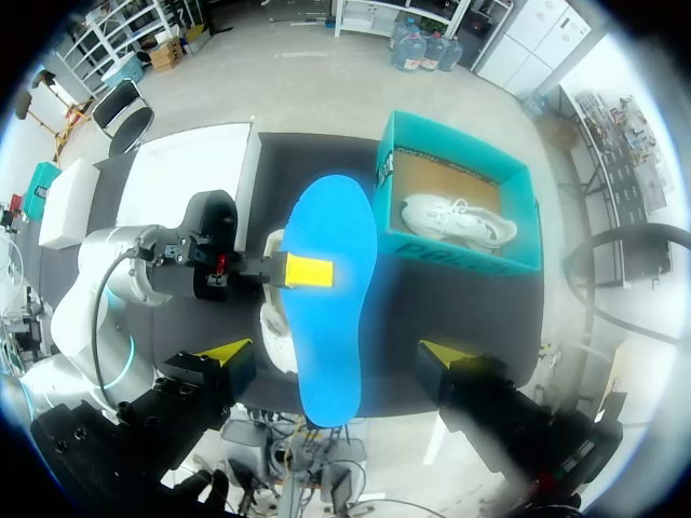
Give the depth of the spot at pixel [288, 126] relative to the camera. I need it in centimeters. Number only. 135.9
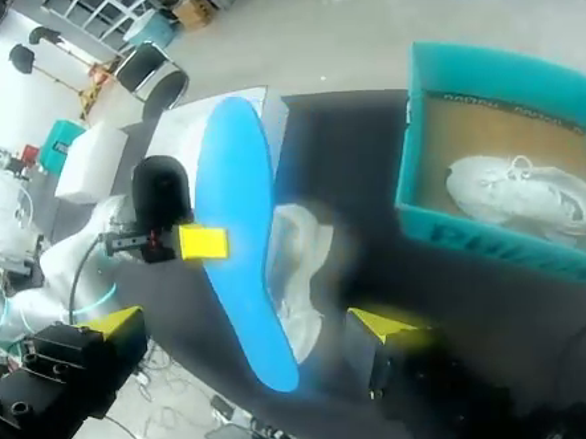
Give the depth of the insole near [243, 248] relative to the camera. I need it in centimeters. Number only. 19.3
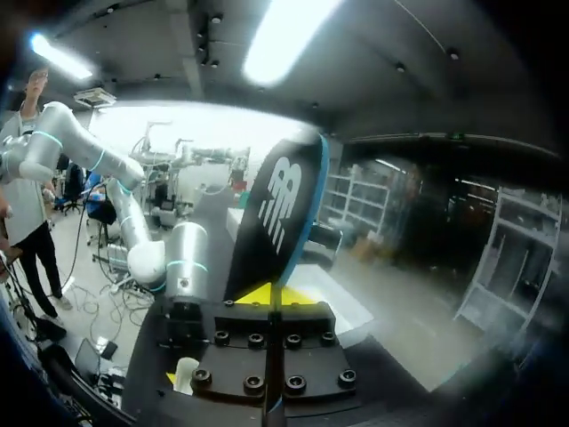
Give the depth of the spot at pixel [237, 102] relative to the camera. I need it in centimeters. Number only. 392.2
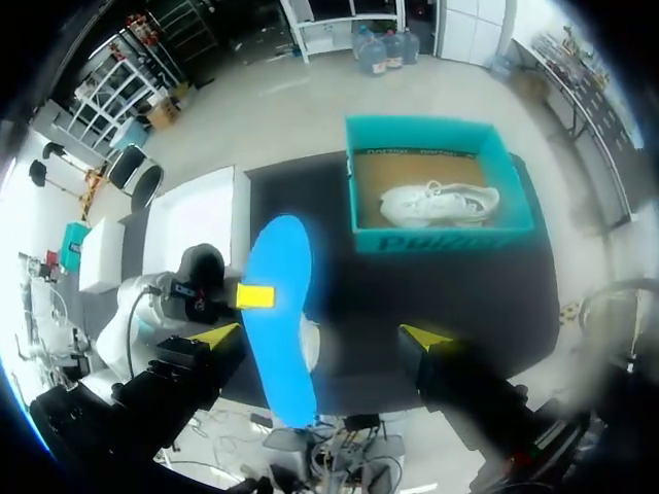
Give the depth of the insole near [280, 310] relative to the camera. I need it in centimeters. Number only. 21.9
